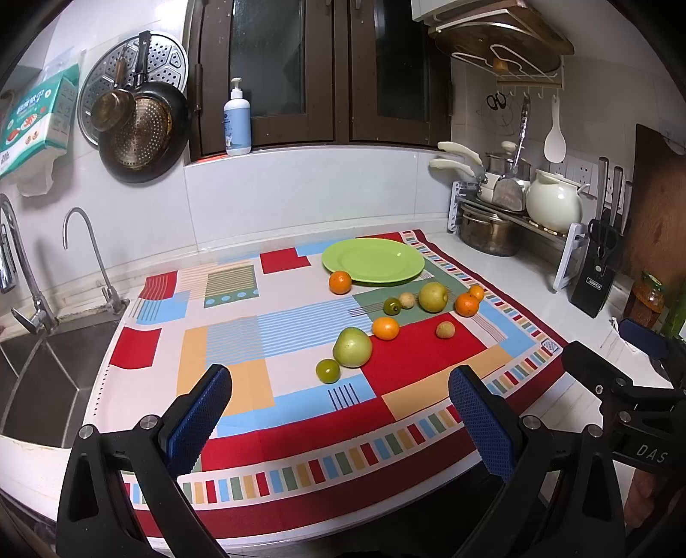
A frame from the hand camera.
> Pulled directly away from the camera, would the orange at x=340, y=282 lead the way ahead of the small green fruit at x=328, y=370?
yes
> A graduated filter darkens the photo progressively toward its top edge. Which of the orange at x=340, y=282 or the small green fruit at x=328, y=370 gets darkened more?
the orange
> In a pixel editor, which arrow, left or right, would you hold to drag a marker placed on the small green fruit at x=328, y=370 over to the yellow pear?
right
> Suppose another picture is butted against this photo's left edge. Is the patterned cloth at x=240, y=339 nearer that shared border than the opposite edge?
yes
